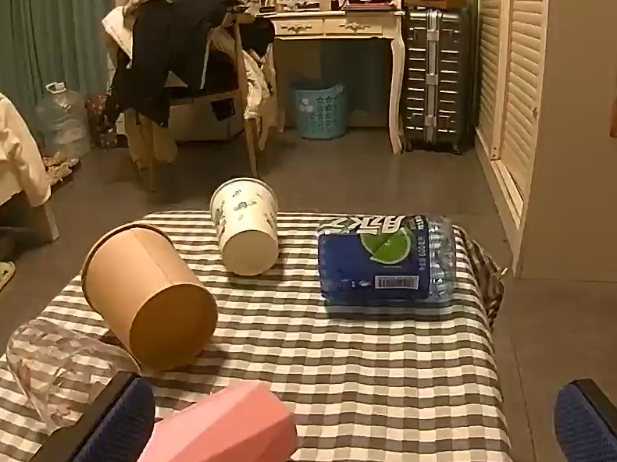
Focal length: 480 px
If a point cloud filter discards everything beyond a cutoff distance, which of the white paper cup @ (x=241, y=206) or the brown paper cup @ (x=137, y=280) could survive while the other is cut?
the brown paper cup

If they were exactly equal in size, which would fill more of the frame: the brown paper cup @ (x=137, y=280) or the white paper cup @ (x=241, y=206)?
the brown paper cup

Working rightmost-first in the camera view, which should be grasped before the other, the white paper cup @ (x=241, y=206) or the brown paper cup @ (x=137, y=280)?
the white paper cup

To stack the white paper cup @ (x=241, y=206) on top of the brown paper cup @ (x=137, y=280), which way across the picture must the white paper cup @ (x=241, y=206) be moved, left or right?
left

